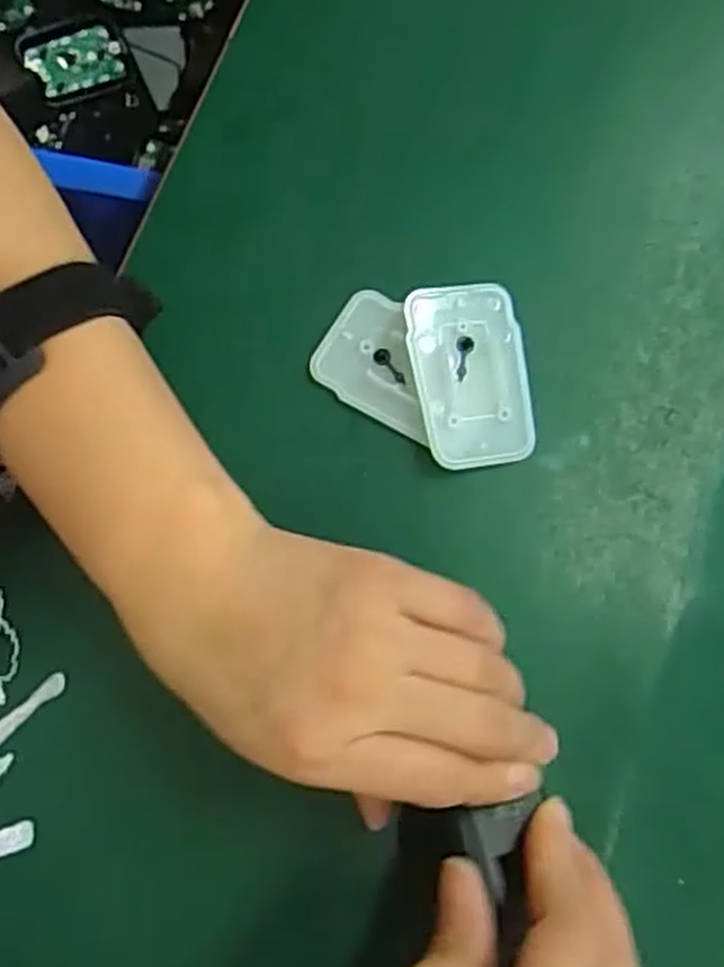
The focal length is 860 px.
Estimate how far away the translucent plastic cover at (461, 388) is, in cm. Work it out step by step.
Edge pixels: (455, 286), (481, 468)
True size ≈ 7.0 cm
Size in pixels = sqrt((481 - 455)^2 + (468 - 286)^2) = 184 px
Depth = focal length * true size / size in pixels = 860 * 7.0 / 184 = 32.7 cm
